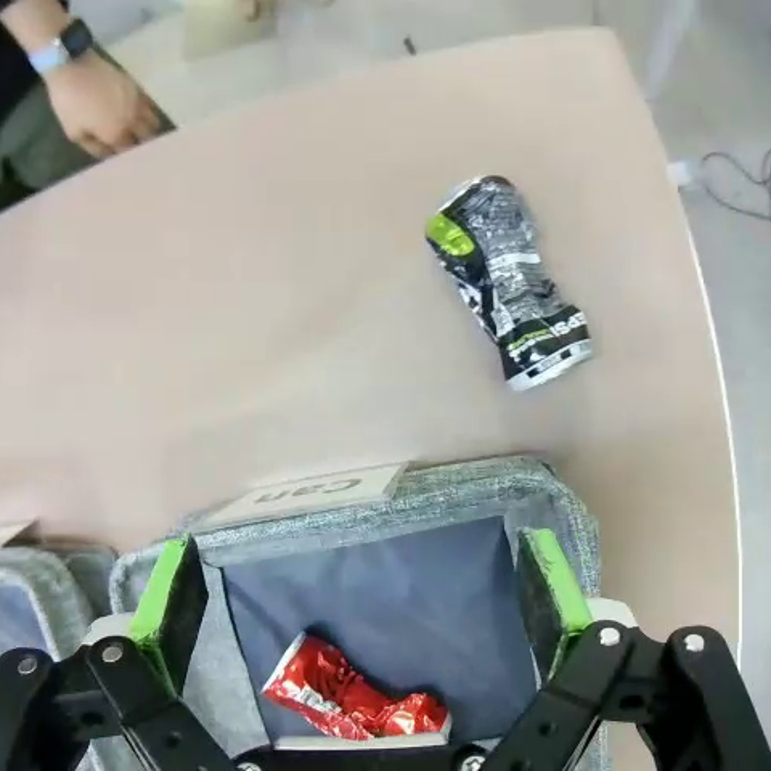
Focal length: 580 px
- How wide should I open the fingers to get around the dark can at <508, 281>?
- ~5.5 centimetres
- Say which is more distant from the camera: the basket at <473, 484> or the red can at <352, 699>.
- The red can
